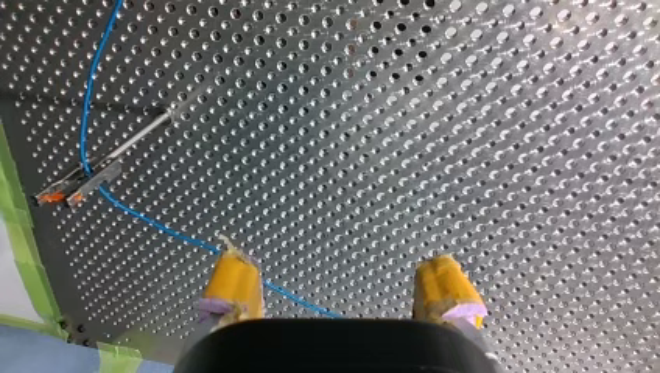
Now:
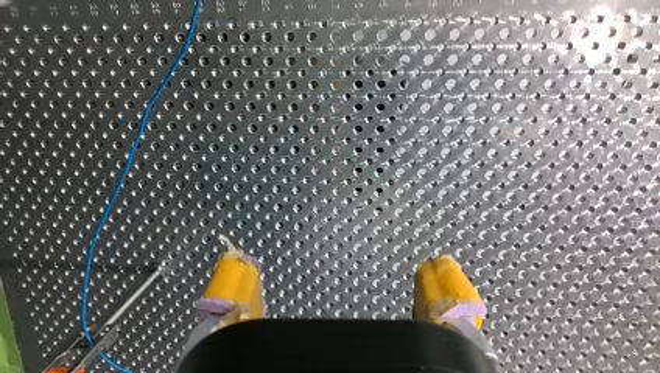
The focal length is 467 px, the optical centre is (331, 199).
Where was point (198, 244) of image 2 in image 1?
[211, 85]
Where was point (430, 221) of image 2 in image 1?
[481, 72]
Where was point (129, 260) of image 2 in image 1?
[136, 99]
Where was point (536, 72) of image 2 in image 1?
out of view
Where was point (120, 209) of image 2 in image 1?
[124, 36]
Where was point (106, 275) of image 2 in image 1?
[111, 115]
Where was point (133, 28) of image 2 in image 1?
out of view
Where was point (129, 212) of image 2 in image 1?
[135, 41]
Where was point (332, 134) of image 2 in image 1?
out of view
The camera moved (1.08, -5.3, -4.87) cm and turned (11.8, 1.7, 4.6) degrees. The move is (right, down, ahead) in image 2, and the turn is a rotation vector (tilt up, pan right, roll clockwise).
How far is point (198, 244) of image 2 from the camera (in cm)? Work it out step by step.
Same point in image 1: (211, 85)
Lens distortion: small
Without the rotation = (211, 85) rotated by (-11.8, -1.7, -4.6) degrees = (195, 193)
Shift in y = 193 − 244 = -51 px
Pixels from centre = 193 − 199 = -6 px
Depth = (focal length × move down − pixels from centre × move ahead) / shift = (467 × (-5.3) − (-6) × (-4.87)) / (-51) = (-2475.1 − 29.22) / (-51) = -2504.32 / (-51) = 49.1 cm
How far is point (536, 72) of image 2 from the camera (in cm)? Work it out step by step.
Same point in image 1: out of view, so can't triangulate
Depth ≈ 39.2 cm
